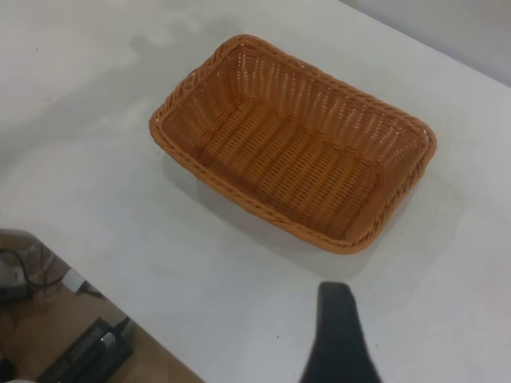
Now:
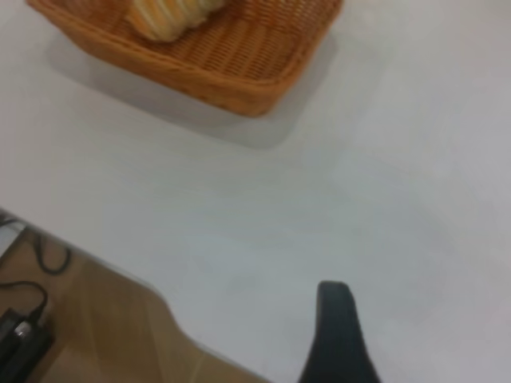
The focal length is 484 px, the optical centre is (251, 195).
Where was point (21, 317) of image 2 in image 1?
[108, 328]
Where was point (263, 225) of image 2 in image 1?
hidden
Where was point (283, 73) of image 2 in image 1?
[360, 237]
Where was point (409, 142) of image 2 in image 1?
[475, 294]
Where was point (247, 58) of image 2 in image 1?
[332, 189]
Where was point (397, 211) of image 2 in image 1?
[451, 365]
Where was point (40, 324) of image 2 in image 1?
[122, 336]
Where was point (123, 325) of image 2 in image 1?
hidden
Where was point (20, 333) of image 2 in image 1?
[105, 342]
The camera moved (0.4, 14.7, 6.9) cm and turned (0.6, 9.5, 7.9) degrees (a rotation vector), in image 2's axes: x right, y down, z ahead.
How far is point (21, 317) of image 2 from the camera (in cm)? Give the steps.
In image 1: (108, 328)
Lens distortion: small
With the camera's turn undone = (108, 328) rotated by (-0.6, -9.5, -7.9) degrees = (37, 367)
Disparity in y = 367 - 317 = 50 px
Pixels from centre = 367 - 195 = 172 px
Depth = (focal length · move down - pixels from centre · move ahead) / disparity = (484 · 14.7 - 172 · 6.9) / 50 = (7114.8 - 1186.8) / 50 = 5928 / 50 = 118.6 cm
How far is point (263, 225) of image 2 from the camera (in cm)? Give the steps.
In image 1: hidden, so can't triangulate
Depth ≈ 46.7 cm
